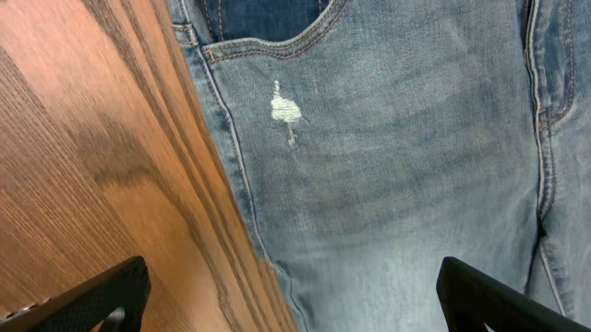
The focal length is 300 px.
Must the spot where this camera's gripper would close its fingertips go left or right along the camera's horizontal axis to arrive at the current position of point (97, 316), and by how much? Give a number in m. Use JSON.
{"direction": "left", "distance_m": 0.048}

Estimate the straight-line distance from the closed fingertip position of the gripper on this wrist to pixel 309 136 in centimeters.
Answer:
12.4

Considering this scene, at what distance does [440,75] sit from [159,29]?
0.181 metres

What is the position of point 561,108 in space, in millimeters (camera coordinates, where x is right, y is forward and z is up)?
(196, 219, 43)

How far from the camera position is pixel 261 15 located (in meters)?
0.176

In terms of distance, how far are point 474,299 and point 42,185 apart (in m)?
0.250

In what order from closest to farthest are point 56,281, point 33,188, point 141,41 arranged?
point 141,41 → point 33,188 → point 56,281

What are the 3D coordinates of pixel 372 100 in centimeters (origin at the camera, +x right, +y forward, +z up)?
(5.1, 20.2, 4.4)

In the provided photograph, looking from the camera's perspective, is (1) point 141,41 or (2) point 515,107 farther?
(2) point 515,107

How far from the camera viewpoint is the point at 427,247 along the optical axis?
0.248 metres

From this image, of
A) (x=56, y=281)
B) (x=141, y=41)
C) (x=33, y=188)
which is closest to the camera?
(x=141, y=41)

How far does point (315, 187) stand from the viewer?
21.9cm

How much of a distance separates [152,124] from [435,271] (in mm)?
252

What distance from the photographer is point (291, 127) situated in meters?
0.202

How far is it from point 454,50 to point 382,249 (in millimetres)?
156

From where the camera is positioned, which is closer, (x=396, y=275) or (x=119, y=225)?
(x=119, y=225)

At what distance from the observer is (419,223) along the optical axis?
0.239 metres

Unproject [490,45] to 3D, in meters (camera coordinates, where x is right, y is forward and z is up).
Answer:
(0.130, 0.198, 0.081)

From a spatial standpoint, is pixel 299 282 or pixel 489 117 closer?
pixel 489 117

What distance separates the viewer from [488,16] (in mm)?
192

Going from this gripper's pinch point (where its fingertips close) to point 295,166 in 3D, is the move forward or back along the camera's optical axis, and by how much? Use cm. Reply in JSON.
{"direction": "forward", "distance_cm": 11.7}

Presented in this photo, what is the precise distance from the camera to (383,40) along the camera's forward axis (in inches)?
7.48

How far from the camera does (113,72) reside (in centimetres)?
18.0

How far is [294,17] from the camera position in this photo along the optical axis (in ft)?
0.585

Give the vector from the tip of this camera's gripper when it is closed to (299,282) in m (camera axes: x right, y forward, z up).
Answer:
(0.003, 0.151, -0.062)

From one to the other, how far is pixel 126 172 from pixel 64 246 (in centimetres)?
7.8

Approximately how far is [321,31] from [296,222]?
5.27 inches
